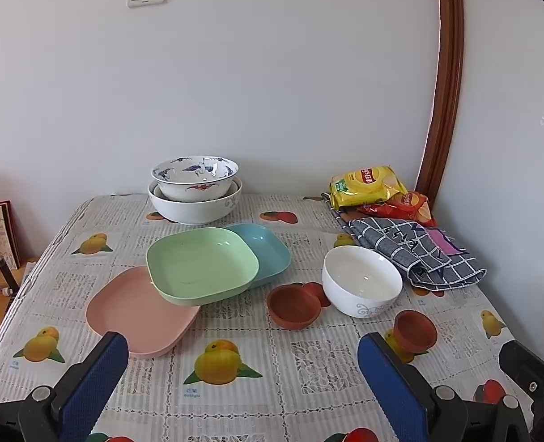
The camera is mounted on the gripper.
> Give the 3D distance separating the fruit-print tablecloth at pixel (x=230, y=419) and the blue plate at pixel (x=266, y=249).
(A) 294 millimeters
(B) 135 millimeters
(A)
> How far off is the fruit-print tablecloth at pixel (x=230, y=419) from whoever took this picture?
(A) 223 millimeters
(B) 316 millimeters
(A)
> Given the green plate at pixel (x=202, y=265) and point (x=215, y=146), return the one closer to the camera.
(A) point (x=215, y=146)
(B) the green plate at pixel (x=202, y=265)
(B)
